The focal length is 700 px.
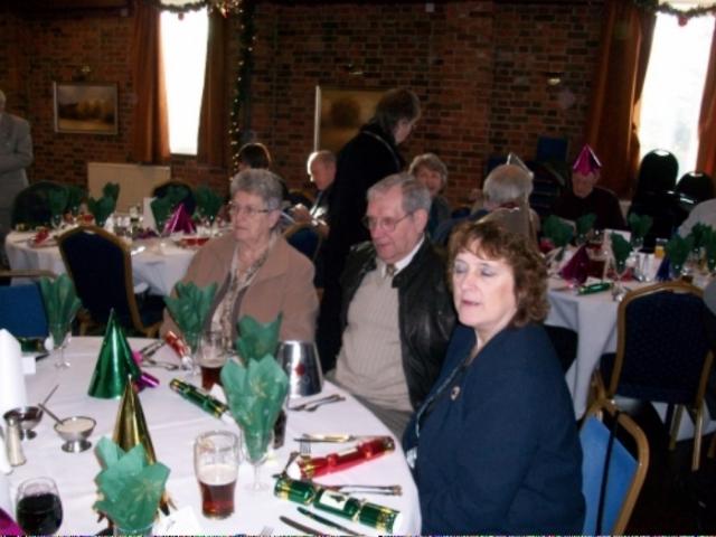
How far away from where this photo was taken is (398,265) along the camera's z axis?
2459 mm

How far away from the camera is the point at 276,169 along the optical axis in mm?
7590

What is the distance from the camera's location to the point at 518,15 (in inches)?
259

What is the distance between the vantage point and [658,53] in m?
6.52

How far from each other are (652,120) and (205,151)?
185 inches

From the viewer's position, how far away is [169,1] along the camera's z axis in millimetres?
4727

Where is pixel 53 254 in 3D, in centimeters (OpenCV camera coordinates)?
(-172, -8, 393)

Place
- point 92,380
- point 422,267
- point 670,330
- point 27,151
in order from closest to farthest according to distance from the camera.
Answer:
point 92,380 < point 422,267 < point 670,330 < point 27,151

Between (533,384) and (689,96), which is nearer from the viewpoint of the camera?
(533,384)

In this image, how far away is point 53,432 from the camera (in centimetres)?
170

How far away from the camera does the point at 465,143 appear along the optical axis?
6.62 meters

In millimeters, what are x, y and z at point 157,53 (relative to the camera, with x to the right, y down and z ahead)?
(-2288, -2454, 7953)

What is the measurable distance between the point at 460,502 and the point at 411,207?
1162 mm

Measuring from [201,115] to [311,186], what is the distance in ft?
4.99

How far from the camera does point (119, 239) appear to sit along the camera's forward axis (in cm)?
346

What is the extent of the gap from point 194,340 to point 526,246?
0.99 meters

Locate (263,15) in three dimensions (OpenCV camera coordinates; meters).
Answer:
(-0.98, -2.63, 7.24)

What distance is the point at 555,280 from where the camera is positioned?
3.74m

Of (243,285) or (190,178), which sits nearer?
(243,285)

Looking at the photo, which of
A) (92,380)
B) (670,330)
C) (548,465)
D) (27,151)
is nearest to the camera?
(548,465)

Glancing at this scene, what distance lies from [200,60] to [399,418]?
6795mm

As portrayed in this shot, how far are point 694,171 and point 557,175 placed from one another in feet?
3.89

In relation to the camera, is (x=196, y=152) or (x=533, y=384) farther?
(x=196, y=152)
